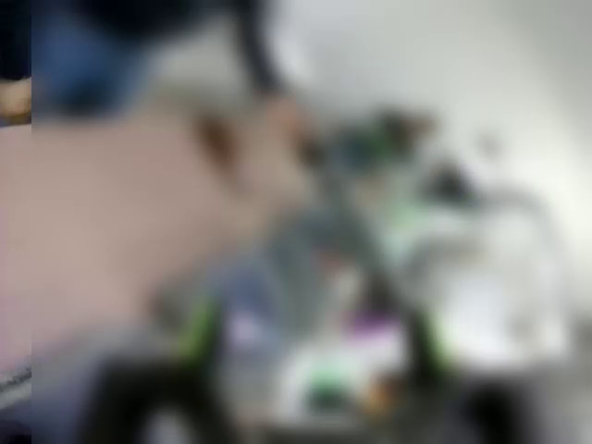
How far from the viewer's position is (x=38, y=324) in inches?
13.00

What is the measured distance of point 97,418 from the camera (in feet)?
0.233

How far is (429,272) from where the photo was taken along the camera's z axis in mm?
1087

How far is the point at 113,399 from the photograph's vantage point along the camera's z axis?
78 mm
